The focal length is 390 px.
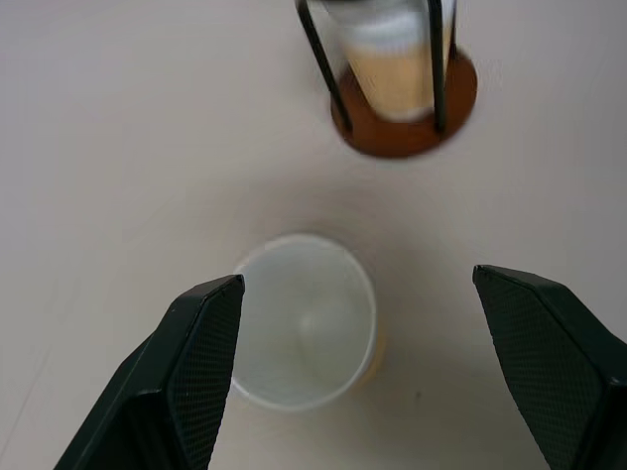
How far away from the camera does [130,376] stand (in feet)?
0.204

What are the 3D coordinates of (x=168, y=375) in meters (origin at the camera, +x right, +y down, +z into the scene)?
(-0.023, 0.022, 0.061)

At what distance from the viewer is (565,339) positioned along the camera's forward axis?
0.067m

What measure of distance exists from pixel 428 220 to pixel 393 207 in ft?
0.079

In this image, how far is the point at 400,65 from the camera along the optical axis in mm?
218

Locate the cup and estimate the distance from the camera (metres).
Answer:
(304, 318), 0.223 metres

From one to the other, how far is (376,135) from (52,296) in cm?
29.6

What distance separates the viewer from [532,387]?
7.8 centimetres

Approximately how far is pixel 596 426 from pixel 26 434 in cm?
37.4

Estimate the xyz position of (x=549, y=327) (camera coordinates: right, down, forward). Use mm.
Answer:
(43, 17, 71)

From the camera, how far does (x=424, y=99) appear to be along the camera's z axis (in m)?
0.249

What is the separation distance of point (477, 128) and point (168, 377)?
252 millimetres

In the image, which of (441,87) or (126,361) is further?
(441,87)

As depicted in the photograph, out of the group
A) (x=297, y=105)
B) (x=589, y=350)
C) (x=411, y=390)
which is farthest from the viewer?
(x=297, y=105)

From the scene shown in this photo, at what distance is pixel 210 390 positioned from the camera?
0.249 ft

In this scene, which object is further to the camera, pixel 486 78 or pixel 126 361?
pixel 486 78

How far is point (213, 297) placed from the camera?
0.263 feet

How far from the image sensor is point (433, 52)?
209 mm
